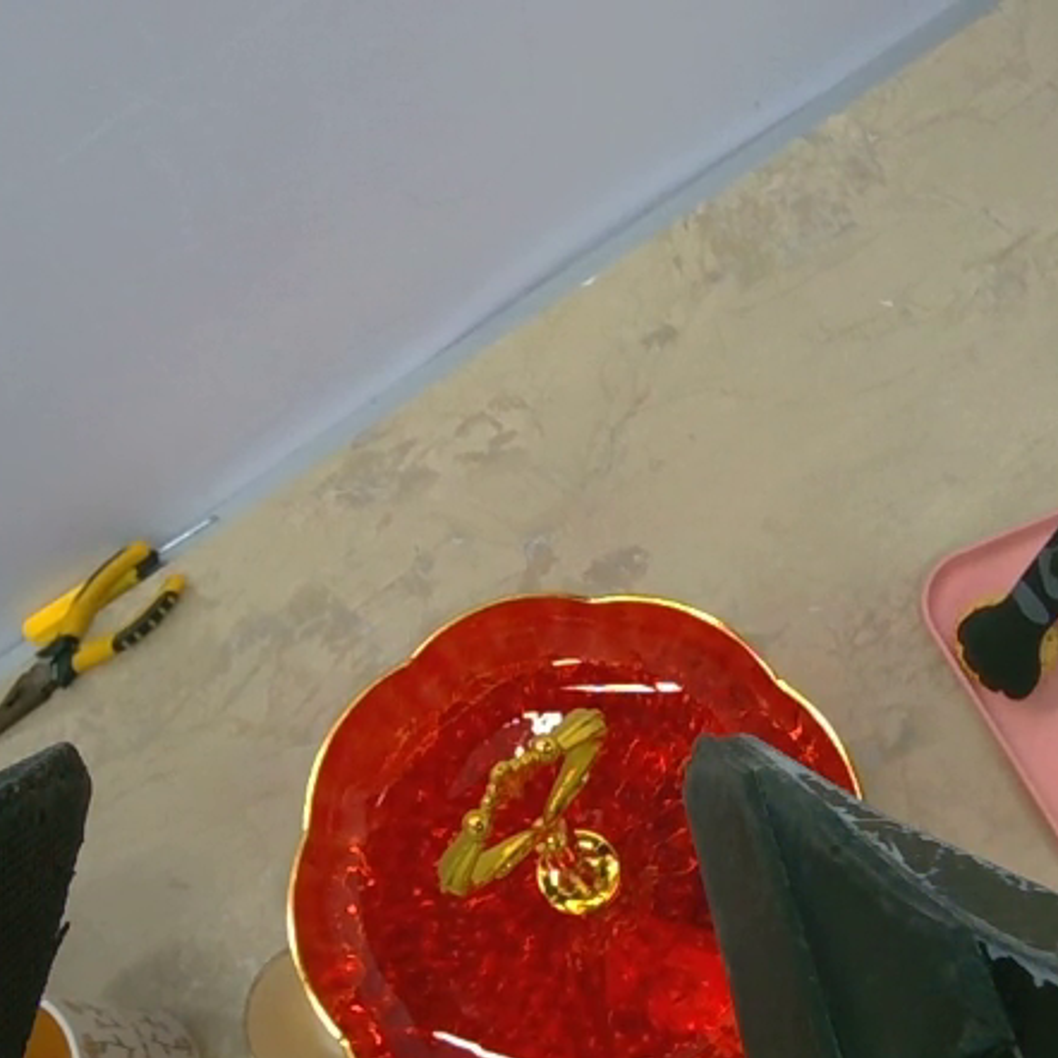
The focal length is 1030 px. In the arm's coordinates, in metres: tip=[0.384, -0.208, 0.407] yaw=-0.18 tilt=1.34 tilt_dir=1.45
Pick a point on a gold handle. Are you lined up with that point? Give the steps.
Gold handle: at (580, 884)
Going straight down, the gripper lands at: (563, 942)
Offset right in the image: about 0.005 m
Offset up in the image: about 0.016 m
Image right, in the arm's axes = (cos(yaw), sin(yaw)) = (cos(-0.18), sin(-0.18)) = (0.984, -0.179)
Image up, in the arm's axes = (-sin(yaw), cos(yaw)) = (0.179, 0.984)
Move = offset right * image right + offset up * image up = 0.005 * (0.984, -0.179) + 0.016 * (0.179, 0.984) = (0.008, 0.015) m
Target = tip + move = (0.384, -0.208) + (0.008, 0.015) = (0.392, -0.193) m
Distance to move = sqrt(0.008^2 + 0.015^2) = 0.017 m
Lined up (within 0.02 m)? 0.017 < 0.02, so yes
